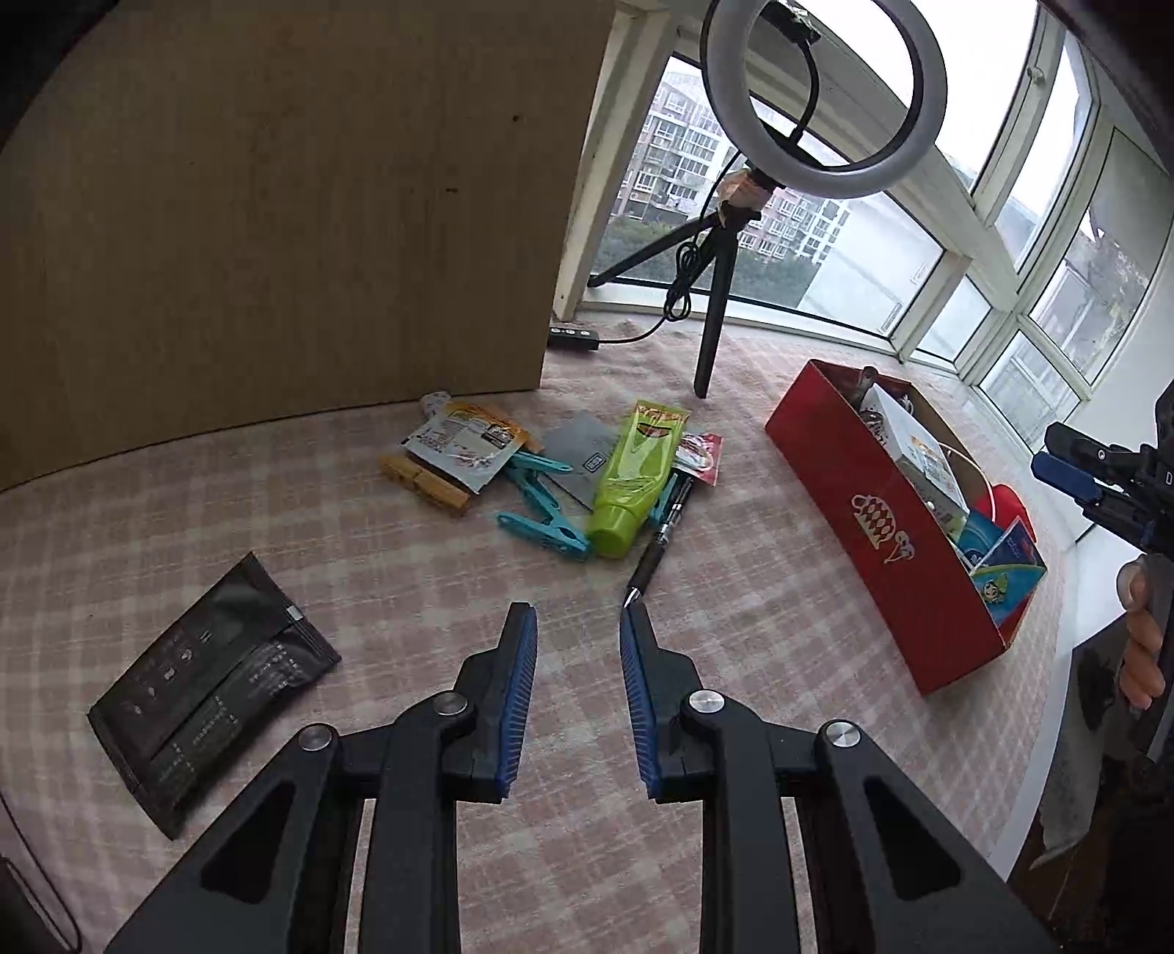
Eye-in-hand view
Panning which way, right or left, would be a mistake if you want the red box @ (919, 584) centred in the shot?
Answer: left
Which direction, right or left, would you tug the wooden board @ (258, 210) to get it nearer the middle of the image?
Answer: right
